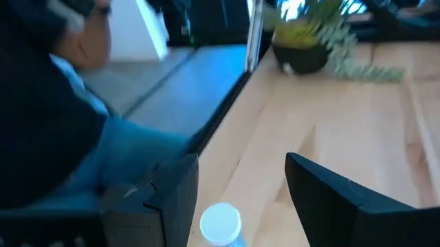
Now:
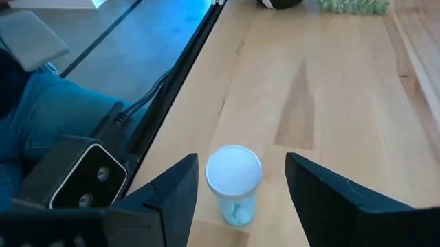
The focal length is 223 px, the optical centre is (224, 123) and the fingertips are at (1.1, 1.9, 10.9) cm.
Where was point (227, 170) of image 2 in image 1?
[217, 223]
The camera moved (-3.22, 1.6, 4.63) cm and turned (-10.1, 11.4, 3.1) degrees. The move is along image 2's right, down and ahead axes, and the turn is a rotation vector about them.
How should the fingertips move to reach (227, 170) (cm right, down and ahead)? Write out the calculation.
Match in image 1: (217, 223)
Lens distortion: small
With the camera's turn undone = (217, 223) rotated by (10.1, -11.4, -3.1) degrees = (178, 182)
Disparity in x = 178 - 227 = -49 px
Pixels from centre = 178 - 224 = -46 px
Depth = (focal length * move right - pixels from centre * move ahead) / disparity = (223 * (-3.22) - (-46) * 4.63) / (-49) = (-718.06 - (-212.98)) / (-49) = -505.08 / (-49) = 10.3 cm
Right of the camera = (x - centre x) * depth / focal length = (227 - 224) * 10.3 / 223 = 0.1 cm
Down from the camera = (y - centre y) * depth / focal length = (170 - 123) * 10.3 / 223 = 2.2 cm
From the fingertips = (right, down, depth) - fingertips = (0.1, 2.2, 10.3) - (1.1, 1.9, 10.9) = (-1.0, 0.3, -0.6) cm
Between the fingers? yes
